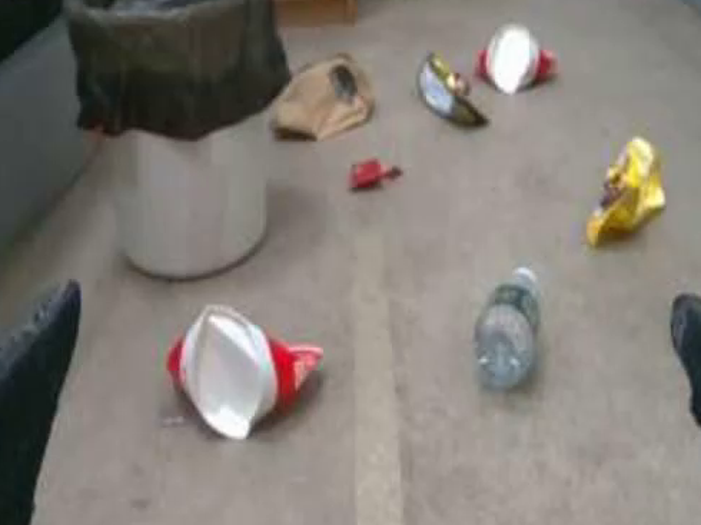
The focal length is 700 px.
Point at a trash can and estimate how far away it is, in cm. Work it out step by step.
Position in the image: (176, 37)
Endpoints: (91, 128), (266, 108)
Apparent size = sqrt((266 - 91)^2 + (128 - 108)^2) = 176 px
Actual size: about 20.5 cm
Depth = focal length * actual size / apparent size = 700 * 20.5 / 176 = 81.5 cm
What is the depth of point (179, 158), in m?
0.823
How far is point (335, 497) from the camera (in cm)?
60.4
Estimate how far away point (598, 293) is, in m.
0.793
